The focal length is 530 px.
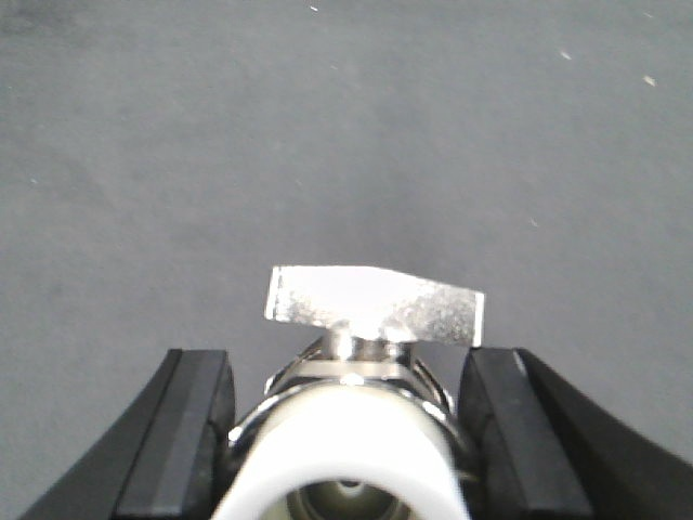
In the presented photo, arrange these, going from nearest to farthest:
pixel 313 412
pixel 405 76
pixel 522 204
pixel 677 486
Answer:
pixel 677 486 → pixel 313 412 → pixel 522 204 → pixel 405 76

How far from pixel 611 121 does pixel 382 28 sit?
280 mm

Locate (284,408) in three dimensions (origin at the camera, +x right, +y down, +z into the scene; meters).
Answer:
(-0.010, 0.029, 0.092)

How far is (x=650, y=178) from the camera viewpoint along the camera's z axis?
52.5cm

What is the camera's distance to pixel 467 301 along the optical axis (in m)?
0.121

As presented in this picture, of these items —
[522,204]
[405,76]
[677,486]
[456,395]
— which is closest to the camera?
[677,486]

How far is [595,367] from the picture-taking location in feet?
1.423

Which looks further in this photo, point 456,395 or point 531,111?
point 531,111

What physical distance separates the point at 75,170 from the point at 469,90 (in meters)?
0.425

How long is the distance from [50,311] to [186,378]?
17.27 inches

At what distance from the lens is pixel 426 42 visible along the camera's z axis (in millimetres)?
636

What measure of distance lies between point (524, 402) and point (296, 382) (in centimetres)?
4.1

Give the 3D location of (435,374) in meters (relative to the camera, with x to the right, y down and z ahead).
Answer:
(0.073, 0.107, 0.436)

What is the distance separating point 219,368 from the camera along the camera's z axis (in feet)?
0.329

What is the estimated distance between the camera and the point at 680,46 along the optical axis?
618mm

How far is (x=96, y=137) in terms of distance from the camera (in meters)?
0.573

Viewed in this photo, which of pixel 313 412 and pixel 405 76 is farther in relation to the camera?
pixel 405 76

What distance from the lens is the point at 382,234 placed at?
512 millimetres

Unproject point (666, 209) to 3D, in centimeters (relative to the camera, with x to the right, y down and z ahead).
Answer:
(30.0, -3.1, 50.6)

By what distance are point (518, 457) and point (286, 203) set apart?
458 millimetres

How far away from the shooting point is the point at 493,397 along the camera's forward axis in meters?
0.095

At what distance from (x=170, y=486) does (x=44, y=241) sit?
0.506 m

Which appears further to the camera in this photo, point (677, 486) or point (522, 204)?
point (522, 204)
